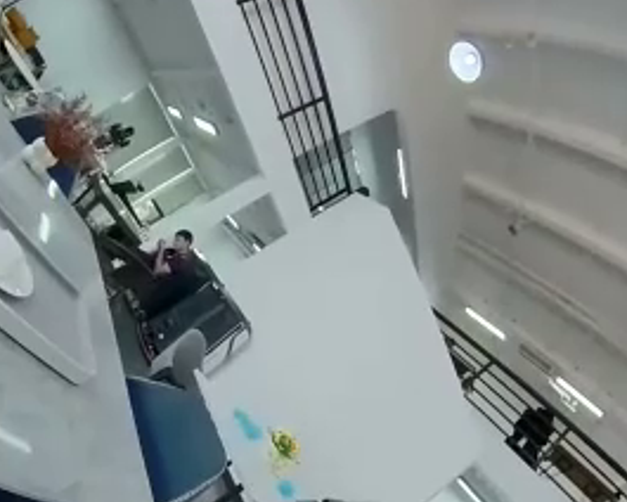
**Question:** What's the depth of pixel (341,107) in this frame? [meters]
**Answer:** 5.00

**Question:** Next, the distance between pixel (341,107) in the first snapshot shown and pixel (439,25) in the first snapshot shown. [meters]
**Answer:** 1.99

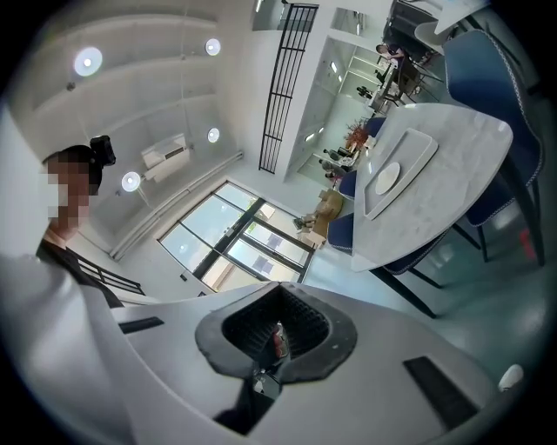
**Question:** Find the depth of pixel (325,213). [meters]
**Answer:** 3.92

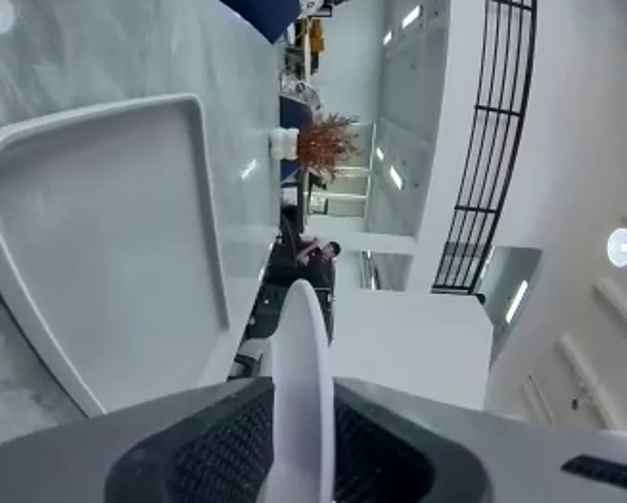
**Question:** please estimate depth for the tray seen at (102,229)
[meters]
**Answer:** 0.19

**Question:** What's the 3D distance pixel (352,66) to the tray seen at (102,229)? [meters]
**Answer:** 6.75

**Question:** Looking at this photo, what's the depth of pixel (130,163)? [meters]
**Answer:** 0.22

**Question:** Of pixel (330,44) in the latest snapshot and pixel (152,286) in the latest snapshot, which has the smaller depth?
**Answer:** pixel (152,286) in the latest snapshot

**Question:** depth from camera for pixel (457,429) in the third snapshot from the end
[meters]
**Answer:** 2.64

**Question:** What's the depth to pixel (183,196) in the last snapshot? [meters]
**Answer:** 0.32

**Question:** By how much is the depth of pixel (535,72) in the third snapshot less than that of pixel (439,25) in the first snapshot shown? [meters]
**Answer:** 1.92

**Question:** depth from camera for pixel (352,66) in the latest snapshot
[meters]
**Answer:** 5.56

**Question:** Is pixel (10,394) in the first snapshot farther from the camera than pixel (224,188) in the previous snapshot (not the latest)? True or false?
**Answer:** false

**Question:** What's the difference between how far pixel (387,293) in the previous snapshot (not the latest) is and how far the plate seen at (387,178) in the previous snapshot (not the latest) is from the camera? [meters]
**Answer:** 1.04

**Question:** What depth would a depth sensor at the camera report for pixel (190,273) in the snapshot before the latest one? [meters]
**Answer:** 3.06

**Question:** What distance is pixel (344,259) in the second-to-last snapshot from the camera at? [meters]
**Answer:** 3.07

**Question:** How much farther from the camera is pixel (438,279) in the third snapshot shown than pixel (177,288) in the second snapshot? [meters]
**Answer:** 2.09

